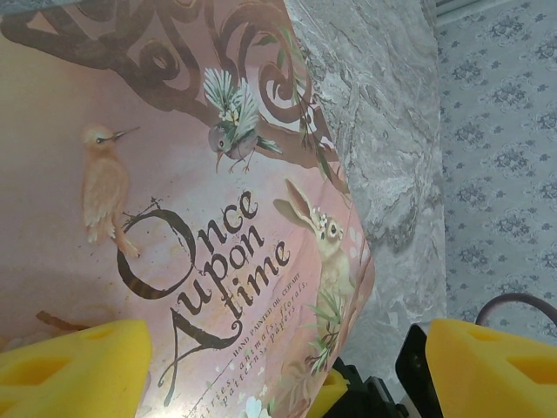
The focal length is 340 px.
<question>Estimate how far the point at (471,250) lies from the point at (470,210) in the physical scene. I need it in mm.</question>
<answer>about 76 mm</answer>
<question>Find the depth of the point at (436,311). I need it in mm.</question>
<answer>about 566 mm</answer>
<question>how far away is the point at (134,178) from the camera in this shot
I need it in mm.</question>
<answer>about 98 mm</answer>
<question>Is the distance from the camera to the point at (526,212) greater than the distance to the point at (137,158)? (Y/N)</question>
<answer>Y</answer>
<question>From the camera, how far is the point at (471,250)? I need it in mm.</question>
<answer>about 643 mm</answer>
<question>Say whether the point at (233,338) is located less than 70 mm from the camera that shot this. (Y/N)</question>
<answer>N</answer>
